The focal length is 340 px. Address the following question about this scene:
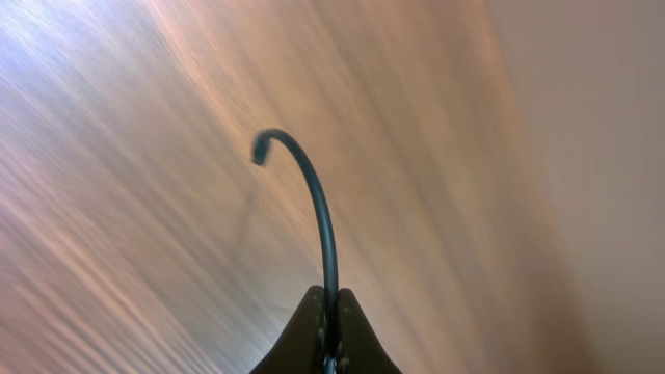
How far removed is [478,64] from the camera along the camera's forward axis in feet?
1.512

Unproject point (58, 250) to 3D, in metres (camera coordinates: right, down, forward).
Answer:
(-0.194, 0.044, 0.235)

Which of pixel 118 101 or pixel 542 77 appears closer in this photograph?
pixel 118 101

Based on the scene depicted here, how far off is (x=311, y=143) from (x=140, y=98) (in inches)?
5.91

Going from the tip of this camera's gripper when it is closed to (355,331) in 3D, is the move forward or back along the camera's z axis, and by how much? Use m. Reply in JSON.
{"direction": "back", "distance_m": 0.028}

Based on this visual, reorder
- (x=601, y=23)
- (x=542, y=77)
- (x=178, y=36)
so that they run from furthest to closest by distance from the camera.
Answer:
(x=542, y=77) > (x=601, y=23) > (x=178, y=36)

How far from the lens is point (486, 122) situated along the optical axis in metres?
0.480

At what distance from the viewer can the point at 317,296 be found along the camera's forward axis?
0.086 meters

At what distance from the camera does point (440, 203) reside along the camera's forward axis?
44.0 centimetres

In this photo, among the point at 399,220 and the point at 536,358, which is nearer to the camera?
the point at 399,220

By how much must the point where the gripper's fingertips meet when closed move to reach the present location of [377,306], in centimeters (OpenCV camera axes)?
(5.4, 10.7, 30.3)

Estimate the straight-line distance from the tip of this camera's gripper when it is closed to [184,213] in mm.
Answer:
219

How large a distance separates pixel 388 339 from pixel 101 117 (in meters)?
0.373

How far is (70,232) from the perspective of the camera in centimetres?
23.7

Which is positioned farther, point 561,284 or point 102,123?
point 561,284

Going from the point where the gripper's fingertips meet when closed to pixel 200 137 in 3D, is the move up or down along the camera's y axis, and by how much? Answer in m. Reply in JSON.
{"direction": "up", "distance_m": 0.075}

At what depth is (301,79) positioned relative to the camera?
32.4 cm

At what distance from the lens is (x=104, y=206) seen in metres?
0.247

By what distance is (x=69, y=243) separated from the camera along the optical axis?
0.237 m

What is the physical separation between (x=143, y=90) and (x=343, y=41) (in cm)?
19.5

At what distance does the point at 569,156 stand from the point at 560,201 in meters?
0.090

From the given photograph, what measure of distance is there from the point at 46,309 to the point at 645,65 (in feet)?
1.936

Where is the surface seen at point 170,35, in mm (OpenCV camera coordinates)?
(-127, -119, 261)

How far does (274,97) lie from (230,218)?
11.8 cm

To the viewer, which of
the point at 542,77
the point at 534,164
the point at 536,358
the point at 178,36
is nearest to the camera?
the point at 178,36

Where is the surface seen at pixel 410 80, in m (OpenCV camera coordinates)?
(0.092, -0.127, 0.398)

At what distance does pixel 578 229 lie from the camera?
0.542 metres
